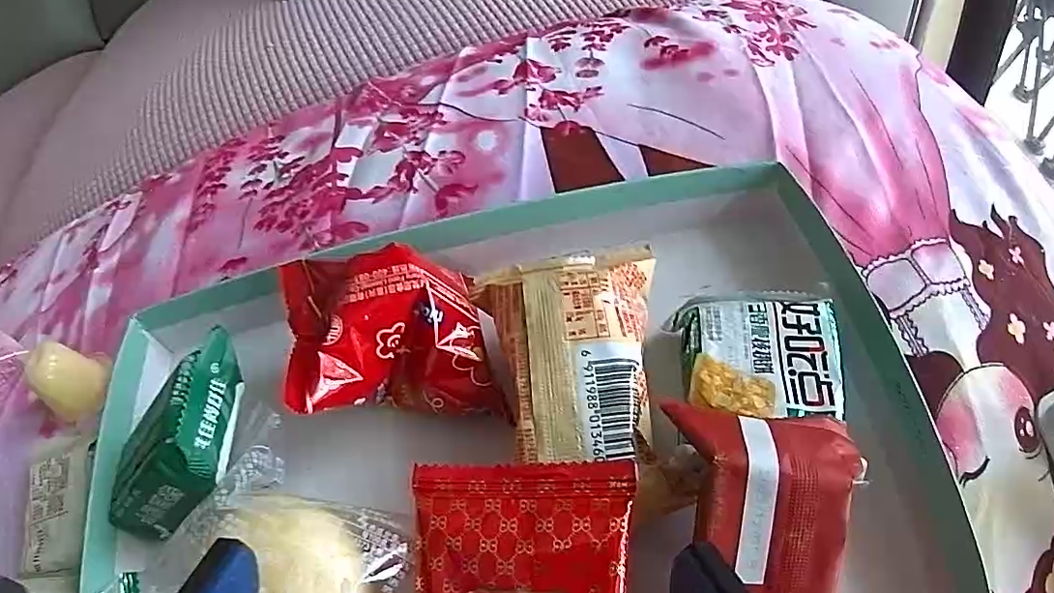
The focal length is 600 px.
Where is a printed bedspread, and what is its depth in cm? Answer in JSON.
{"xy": [884, 156], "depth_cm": 22.8}
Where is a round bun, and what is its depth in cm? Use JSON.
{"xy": [304, 586], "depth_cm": 15.0}
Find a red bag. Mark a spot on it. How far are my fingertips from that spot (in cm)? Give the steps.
Where the fingertips would meet: pixel (464, 546), depth ≈ 12.9 cm
Red bag: pixel (386, 340), depth ≈ 18.1 cm
Forward = object depth - fingertip depth = 18.1 - 12.9 = 5.2 cm
Right of the fingertips ≈ -2.4 cm
Down from the fingertips ≈ -4.9 cm
Straight-line distance = √(forward² + right² + down²) = √(5.2² + (-2.4)² + (-4.9)²) = 7.5 cm
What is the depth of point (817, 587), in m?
0.127
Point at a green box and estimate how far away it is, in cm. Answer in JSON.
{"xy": [178, 446], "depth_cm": 16.7}
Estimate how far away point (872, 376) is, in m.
0.169
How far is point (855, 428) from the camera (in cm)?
17.0
